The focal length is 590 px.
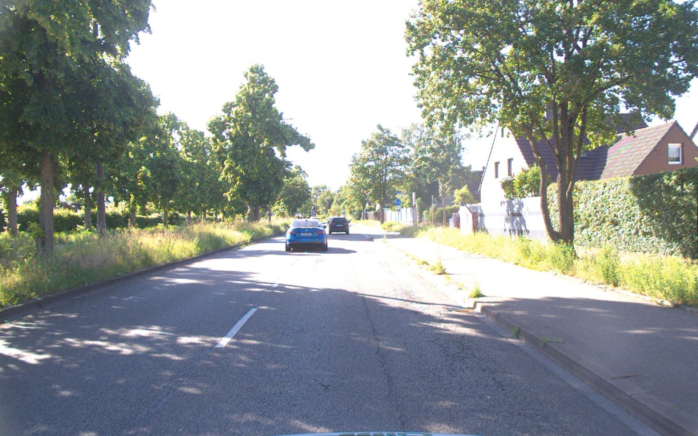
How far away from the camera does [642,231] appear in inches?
668

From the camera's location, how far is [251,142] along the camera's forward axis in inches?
1865

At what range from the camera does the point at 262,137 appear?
55307 millimetres

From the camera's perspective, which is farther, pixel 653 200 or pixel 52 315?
pixel 653 200

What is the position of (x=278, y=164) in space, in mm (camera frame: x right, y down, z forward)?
(-6452, -4003, 49738)

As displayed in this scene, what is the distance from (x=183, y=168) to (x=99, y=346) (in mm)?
72559

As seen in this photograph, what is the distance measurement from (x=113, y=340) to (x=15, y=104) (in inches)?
318

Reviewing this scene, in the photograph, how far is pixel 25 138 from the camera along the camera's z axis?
13.3m

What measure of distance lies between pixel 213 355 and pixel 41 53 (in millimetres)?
6811

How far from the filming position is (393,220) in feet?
198

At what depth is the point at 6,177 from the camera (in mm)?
15445

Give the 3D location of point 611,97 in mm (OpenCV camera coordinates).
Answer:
(7299, -3176, 16701)

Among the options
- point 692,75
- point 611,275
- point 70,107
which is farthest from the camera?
point 70,107

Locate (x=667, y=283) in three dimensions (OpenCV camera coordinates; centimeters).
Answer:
(483, 102, 906)

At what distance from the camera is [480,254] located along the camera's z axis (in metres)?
19.7

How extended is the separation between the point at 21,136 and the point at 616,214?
16534 mm

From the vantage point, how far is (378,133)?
70.6 m

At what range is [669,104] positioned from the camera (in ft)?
51.4

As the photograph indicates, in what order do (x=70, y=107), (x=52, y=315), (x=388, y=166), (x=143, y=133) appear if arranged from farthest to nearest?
(x=388, y=166), (x=143, y=133), (x=70, y=107), (x=52, y=315)

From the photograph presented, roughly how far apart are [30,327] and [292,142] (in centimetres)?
4315

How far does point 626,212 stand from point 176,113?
2626 inches

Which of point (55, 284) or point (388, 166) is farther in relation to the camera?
point (388, 166)

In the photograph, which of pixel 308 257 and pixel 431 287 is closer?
pixel 431 287
